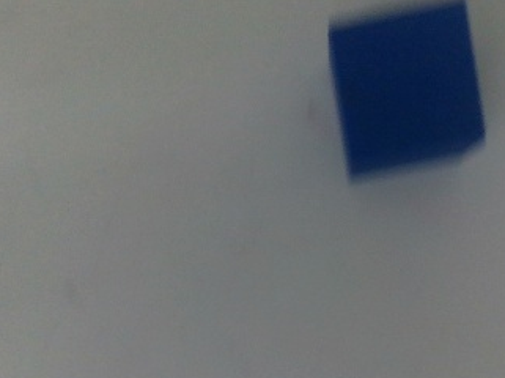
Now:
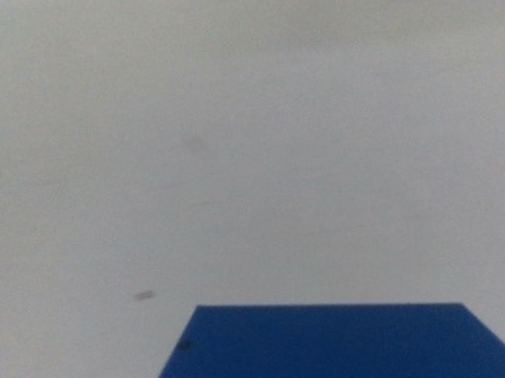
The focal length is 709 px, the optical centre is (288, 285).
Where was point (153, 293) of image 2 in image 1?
out of view
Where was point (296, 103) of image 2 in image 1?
[160, 267]
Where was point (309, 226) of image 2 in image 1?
[162, 371]
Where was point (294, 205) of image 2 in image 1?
[151, 353]
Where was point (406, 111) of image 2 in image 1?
[253, 281]
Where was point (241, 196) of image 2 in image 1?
[107, 341]
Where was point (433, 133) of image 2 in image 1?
[274, 302]
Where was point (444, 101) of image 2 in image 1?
[286, 276]
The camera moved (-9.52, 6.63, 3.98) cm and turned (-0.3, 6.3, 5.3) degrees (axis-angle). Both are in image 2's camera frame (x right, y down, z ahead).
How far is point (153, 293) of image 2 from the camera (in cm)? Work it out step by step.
Match in image 1: out of view, so can't triangulate
Estimated depth ≈ 26.8 cm
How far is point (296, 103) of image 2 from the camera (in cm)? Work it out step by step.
Match in image 1: (160, 267)
Lens distortion: small
Corrected for the turn = (160, 267) rotated by (0.3, -6.3, -5.3) degrees = (76, 279)
Disparity in x = 76 − 296 = -220 px
Pixels from centre = 76 − 288 = -212 px
Depth = (focal length × move right − pixels from centre × move ahead) ÷ disparity = (709 × (-9.52) − (-212) × 3.98) ÷ (-220) = (-6749.68 − (-843.76)) ÷ (-220) = -5905.92 ÷ (-220) = 26.8 cm
